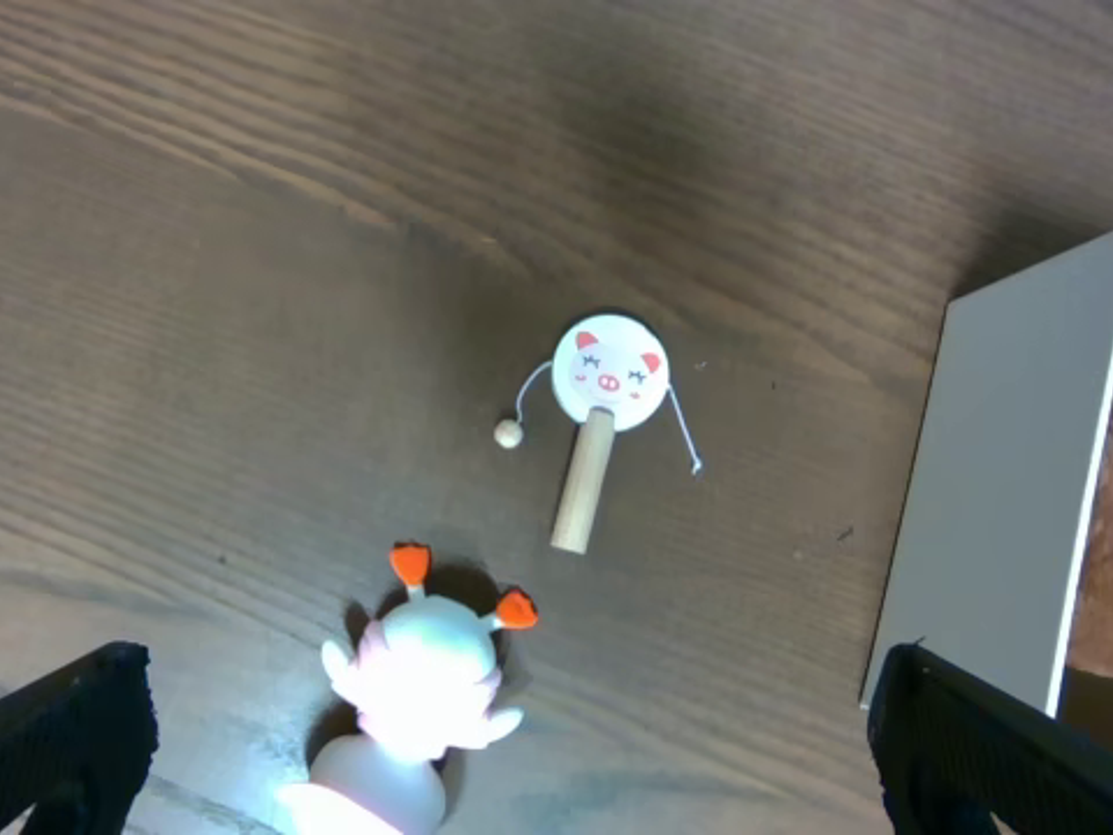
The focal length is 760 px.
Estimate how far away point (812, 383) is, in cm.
33.7
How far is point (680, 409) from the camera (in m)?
0.332
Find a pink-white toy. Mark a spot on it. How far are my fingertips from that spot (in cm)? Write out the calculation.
Where the fingertips would meet: pixel (495, 685), depth ≈ 9.5 cm
Pink-white toy: pixel (420, 673), depth ≈ 26.8 cm
Ahead = object depth - fingertip depth = 26.8 - 9.5 = 17.3 cm
Right of the fingertips ≈ -2.8 cm
Down from the fingertips ≈ 5.7 cm
Straight-line distance = √(ahead² + right² + down²) = √(17.3² + (-2.8)² + 5.7²) = 18.4 cm
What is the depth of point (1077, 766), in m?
0.063
